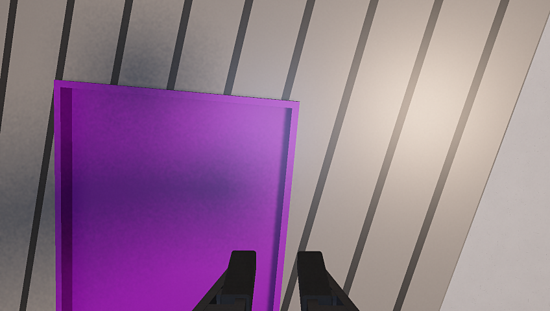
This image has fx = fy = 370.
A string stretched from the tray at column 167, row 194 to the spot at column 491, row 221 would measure 1169 mm.
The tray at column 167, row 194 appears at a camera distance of 282 mm.
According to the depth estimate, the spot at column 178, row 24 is 265 mm from the camera.
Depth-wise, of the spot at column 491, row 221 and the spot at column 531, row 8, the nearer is the spot at column 531, row 8.
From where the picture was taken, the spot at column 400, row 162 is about 270 mm away.
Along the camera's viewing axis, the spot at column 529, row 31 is 250 mm out.
